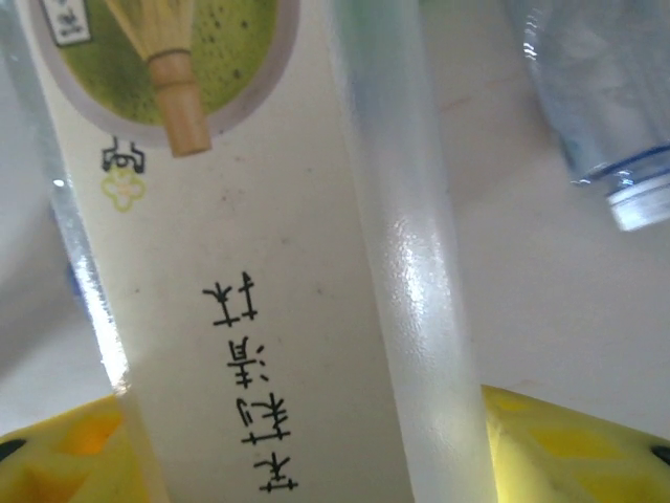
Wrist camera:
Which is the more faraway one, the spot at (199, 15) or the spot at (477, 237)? spot at (477, 237)
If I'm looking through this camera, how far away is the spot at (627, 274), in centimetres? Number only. 21.1
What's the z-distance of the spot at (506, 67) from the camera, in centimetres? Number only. 24.2
